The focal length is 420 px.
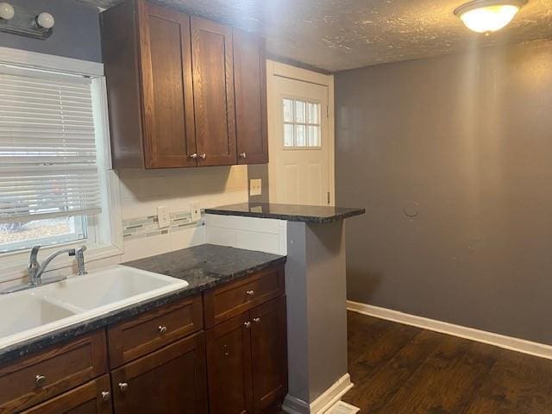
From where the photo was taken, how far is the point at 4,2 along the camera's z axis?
5.54 ft

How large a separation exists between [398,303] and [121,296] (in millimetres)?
2326

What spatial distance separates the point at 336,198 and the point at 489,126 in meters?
1.34

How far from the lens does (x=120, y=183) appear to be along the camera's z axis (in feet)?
7.04

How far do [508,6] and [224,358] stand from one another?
212 centimetres

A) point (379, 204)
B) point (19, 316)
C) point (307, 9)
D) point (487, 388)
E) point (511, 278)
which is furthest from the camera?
point (379, 204)

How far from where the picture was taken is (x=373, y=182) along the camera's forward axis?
137 inches

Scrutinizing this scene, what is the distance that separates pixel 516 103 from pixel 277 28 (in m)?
1.68

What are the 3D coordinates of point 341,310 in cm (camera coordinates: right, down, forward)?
(38, 61, 246)

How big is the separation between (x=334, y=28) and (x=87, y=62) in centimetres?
133

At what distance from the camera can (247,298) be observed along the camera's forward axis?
2.04 meters

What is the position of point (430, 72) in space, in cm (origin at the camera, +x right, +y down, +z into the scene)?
(115, -100, 311)

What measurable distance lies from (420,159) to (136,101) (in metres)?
2.19

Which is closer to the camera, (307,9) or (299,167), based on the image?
(307,9)

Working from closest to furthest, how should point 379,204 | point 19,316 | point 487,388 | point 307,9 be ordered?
point 19,316
point 307,9
point 487,388
point 379,204

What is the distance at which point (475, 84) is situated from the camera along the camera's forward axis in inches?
116

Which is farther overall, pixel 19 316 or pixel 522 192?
pixel 522 192

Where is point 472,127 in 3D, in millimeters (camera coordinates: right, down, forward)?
(1395, -567, 2979)

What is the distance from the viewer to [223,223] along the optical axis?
2488 mm

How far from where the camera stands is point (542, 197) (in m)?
2.77

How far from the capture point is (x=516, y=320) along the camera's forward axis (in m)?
2.95

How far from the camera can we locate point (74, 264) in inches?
76.8

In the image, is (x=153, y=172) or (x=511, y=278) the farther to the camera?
(x=511, y=278)
